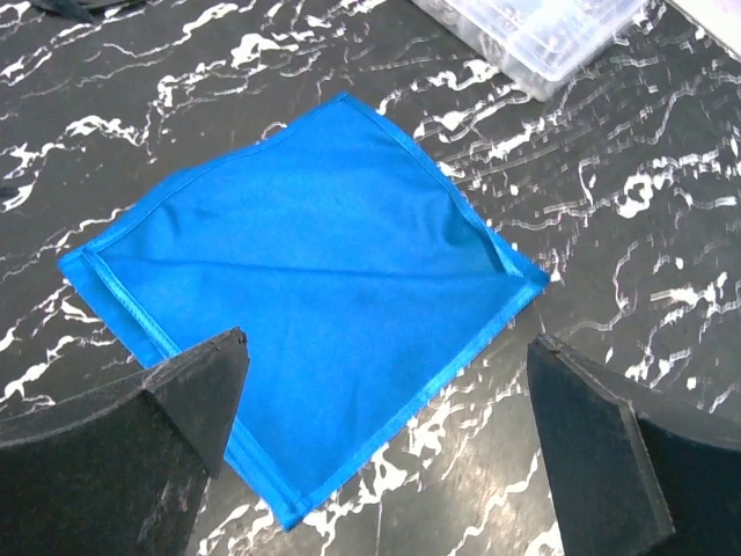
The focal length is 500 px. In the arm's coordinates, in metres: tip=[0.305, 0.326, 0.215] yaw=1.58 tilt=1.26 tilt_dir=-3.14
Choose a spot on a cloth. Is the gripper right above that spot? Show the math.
Cloth: at (312, 242)
Spot straight below the gripper: (389, 421)
Error right in the image ≈ -0.058 m
Error up in the image ≈ 0.129 m
Image right, in the arm's axes = (cos(yaw), sin(yaw)) = (cos(1.58), sin(1.58)) = (-0.009, 1.000)
Image up, in the arm's axes = (-sin(yaw), cos(yaw)) = (-1.000, -0.009)
Move = error right * image right + error up * image up = -0.058 * (-0.009, 1.000) + 0.129 * (-1.000, -0.009) = (-0.128, -0.059) m
Goal = tip + move = (0.305, 0.326) + (-0.128, -0.059) = (0.177, 0.267) m
Length of the move = sqrt((-0.128)^2 + (-0.059)^2) = 0.141 m
Lined up (within 0.02 m)? 0.141 >= 0.02, so no
